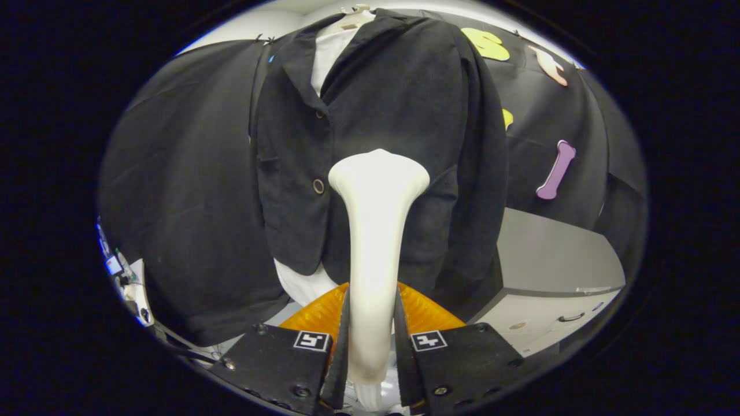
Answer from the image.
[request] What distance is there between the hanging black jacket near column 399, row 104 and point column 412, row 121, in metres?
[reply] Around 0.032 metres.
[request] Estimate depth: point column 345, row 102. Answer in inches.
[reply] Around 8.5 inches.
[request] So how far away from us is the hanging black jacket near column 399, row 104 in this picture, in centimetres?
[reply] Around 19.8 centimetres.
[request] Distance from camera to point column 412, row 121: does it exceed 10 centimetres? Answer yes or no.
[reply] Yes.
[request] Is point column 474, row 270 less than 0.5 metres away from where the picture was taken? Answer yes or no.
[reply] Yes.
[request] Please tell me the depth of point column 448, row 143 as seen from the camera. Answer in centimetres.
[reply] Around 20.3 centimetres.
